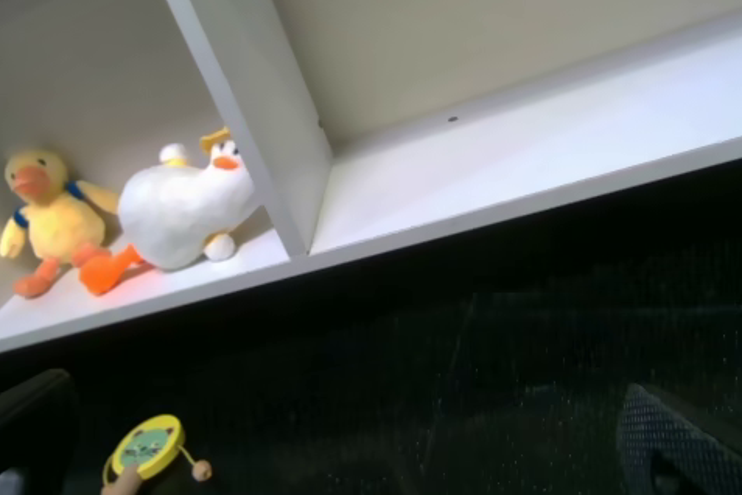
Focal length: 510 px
### From fingertips to the yellow plush duck at pixel (x=52, y=223), what's the distance?
(A) 0.426 m (B) 1.493 m (C) 0.228 m (D) 0.798 m
A

### how far is the white plush duck at pixel (x=182, y=210) in front of gripper along the direction its pointing
(A) 0.447 m (B) 0.131 m (C) 0.242 m
C

